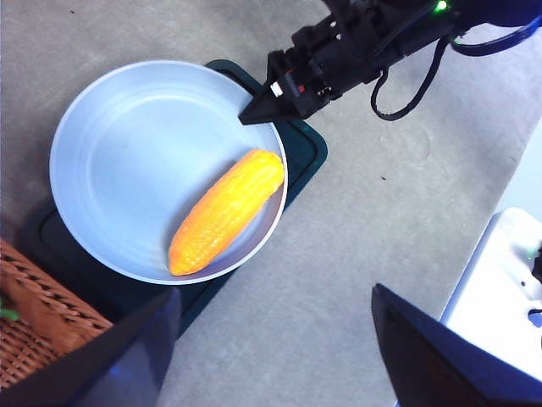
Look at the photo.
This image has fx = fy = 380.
Lining the jaws up with the wicker basket at pixel x=57, y=322 requires a translation of sixteen centimetres left and eleven centimetres down.
Straight-line range from the fingertips to the corn at pixel x=230, y=203: twenty-two centimetres.
Looking down the gripper's axis, the fingertips are behind the wicker basket at pixel x=57, y=322 by thirteen centimetres.
